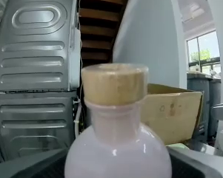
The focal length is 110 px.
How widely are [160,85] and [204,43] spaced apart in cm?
487.4

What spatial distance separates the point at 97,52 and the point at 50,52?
170.8 cm

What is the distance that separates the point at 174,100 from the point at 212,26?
15.093ft

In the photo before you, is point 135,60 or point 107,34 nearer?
point 135,60

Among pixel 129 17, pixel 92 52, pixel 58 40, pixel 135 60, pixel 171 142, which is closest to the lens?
pixel 171 142

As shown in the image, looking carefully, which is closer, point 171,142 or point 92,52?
point 171,142

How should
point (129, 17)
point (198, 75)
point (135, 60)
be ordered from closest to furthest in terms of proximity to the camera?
point (198, 75), point (135, 60), point (129, 17)

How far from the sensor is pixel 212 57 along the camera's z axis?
134.16 inches

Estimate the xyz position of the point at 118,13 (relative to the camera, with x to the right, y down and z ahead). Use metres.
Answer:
(0.094, -1.200, 1.591)

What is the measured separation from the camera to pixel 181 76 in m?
0.794

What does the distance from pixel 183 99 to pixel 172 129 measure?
16.8 cm

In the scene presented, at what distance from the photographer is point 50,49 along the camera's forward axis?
58.8cm

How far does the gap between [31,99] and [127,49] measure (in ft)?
5.104

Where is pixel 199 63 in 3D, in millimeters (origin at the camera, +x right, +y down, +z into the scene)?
(3713, -1114, 3925)

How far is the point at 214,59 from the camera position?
336.1 cm

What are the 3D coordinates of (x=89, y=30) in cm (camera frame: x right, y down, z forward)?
(-37.0, -96.5, 172.3)

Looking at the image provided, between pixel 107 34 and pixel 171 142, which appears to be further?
pixel 107 34

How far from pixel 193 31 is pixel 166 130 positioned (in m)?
4.954

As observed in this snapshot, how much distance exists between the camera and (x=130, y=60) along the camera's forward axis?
168.4 centimetres

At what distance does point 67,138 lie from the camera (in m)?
0.621

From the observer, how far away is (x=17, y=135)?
0.530 m

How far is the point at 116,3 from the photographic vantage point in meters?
1.390

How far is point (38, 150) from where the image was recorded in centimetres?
56.6
